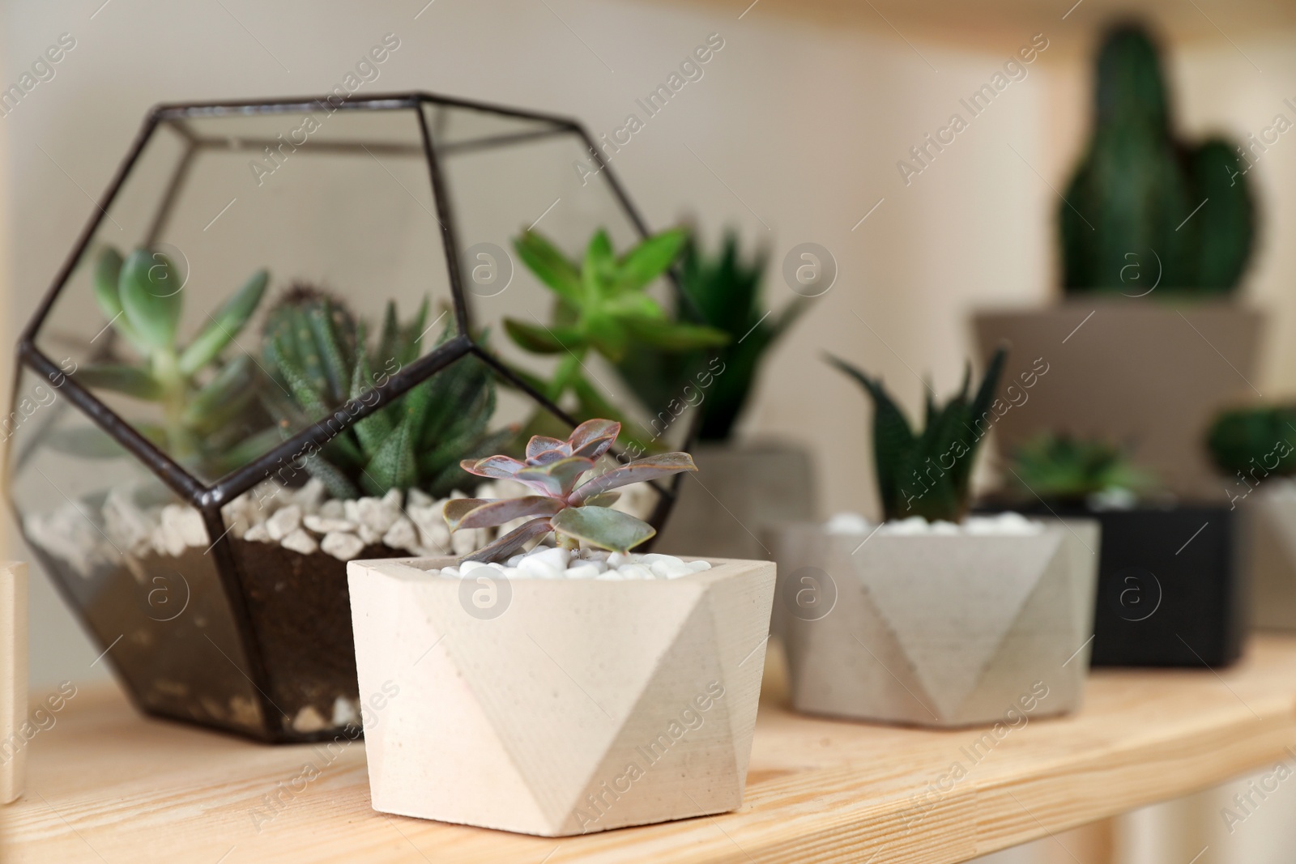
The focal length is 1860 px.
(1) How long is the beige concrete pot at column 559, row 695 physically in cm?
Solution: 8.5 centimetres.
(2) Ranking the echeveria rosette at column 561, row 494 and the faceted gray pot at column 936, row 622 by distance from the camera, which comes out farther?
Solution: The faceted gray pot.
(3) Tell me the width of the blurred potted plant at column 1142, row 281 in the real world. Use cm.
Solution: 10.4 centimetres.
